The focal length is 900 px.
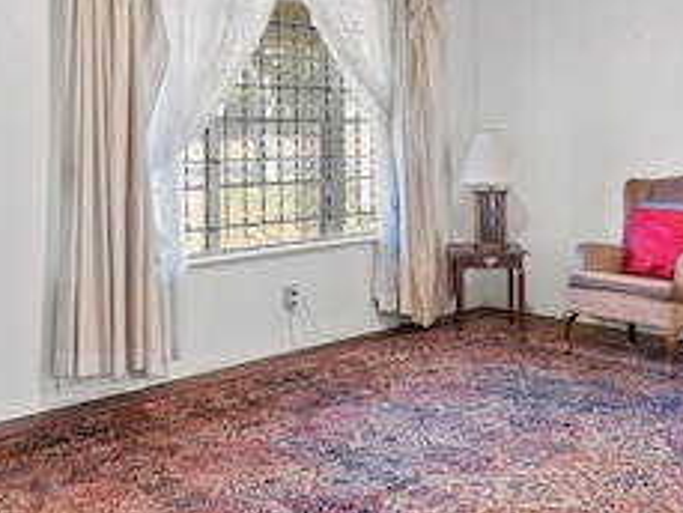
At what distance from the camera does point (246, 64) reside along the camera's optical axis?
4763 millimetres

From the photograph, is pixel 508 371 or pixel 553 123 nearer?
pixel 508 371

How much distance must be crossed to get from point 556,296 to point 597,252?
0.91m

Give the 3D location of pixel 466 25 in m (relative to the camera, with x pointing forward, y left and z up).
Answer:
(6.05, -0.86, 1.60)

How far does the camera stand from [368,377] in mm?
4645

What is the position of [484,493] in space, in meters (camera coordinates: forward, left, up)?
(3.23, -0.48, -0.78)

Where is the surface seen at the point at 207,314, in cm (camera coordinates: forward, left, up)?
(477, 71, -28)

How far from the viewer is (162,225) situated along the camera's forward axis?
4.43 metres

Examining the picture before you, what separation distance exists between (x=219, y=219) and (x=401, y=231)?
1.17m

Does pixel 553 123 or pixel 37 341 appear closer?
pixel 37 341

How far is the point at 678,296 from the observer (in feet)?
15.1

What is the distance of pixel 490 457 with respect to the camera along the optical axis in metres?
3.55

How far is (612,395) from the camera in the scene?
4299mm

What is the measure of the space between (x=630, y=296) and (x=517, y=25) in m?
2.11

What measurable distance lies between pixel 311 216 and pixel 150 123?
4.65ft

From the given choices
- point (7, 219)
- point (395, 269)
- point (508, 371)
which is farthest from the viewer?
point (395, 269)

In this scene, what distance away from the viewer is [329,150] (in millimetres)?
5493

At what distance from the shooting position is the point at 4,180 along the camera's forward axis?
12.9ft

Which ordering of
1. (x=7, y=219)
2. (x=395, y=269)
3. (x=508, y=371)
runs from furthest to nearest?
(x=395, y=269) > (x=508, y=371) > (x=7, y=219)

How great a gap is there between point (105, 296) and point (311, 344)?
1.50 meters

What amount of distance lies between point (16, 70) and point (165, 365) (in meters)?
1.55

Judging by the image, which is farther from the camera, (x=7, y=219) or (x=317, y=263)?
(x=317, y=263)

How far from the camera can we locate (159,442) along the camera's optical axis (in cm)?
370
